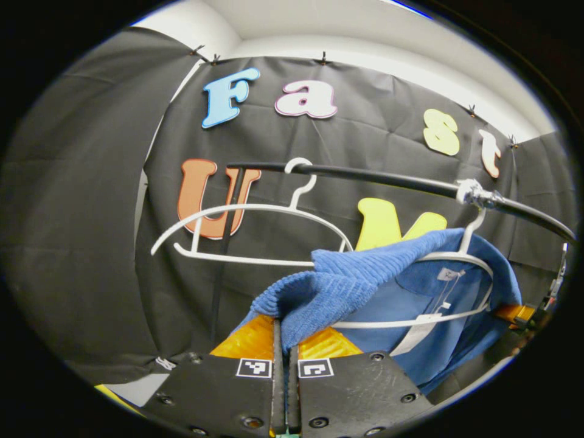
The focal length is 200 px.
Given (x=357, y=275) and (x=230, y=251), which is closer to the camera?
(x=357, y=275)

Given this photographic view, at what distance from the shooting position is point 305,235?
23.14 inches

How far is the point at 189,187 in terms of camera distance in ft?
2.035

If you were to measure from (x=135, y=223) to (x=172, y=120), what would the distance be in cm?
51.2

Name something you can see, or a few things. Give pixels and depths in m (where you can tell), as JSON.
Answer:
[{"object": "black clothes rail", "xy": [386, 180], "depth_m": 0.202}, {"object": "plain white ceiling", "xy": [325, 30]}]

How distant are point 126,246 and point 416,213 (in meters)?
1.042

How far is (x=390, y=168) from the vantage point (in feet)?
1.843

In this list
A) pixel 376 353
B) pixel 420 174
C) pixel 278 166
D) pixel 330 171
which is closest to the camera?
pixel 376 353

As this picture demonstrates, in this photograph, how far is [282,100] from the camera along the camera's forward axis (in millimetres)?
591

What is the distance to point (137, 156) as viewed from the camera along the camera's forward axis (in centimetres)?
51.3

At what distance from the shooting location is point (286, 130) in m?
0.596

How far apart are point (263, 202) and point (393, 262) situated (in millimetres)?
517

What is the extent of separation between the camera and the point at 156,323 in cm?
65.3

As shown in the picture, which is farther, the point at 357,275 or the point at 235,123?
the point at 235,123

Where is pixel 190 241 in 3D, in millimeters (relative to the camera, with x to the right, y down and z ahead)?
(-360, 92, 621)

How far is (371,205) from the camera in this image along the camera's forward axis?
55.5 cm

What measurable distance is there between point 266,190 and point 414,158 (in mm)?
530

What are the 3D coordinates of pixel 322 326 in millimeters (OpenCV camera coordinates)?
(18, 71, 96)
